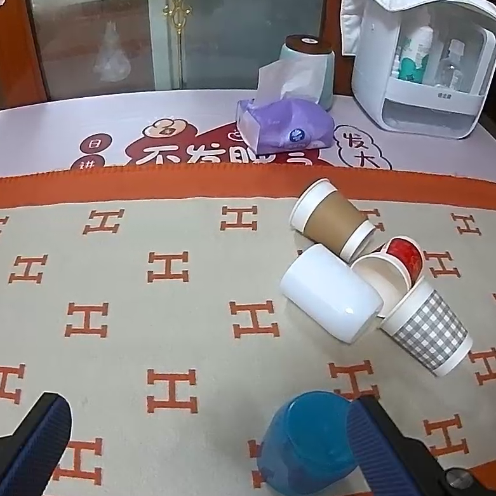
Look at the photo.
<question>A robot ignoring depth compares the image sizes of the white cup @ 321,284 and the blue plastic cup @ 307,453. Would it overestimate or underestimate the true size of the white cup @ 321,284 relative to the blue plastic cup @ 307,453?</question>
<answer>Underestimate</answer>
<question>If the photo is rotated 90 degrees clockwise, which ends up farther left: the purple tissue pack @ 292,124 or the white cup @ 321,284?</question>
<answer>The white cup</answer>
